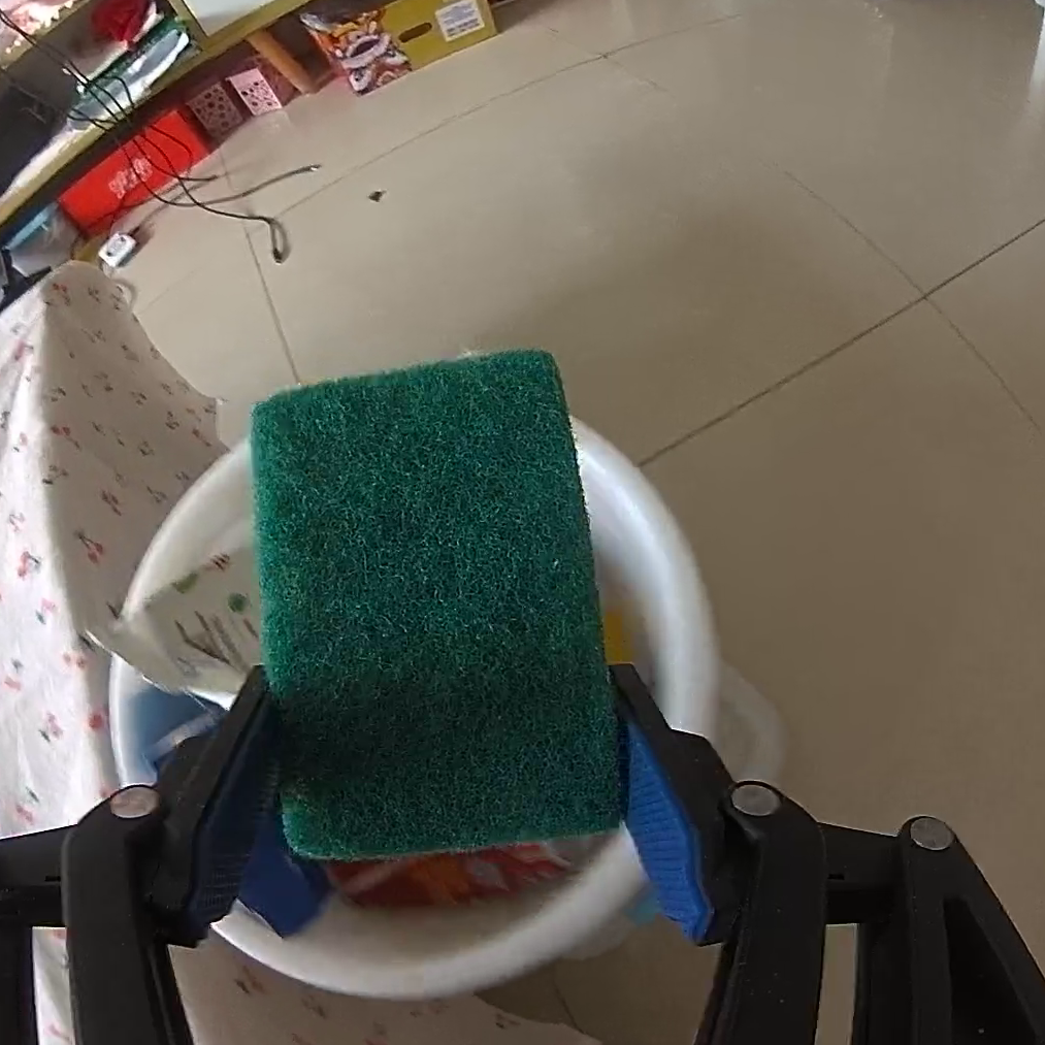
Camera directions only: what left/right, up/down and forward/back move takes the sponge @ (426, 565) to the round white plastic bin @ (368, 952)? (Unit: inches) Answer: left 0.7, then down 4.2, then forward 1.5
if the fingers only open to 1 in, is the sponge narrow enough for them? Write 1 for yes and 0 for no. Answer: 0
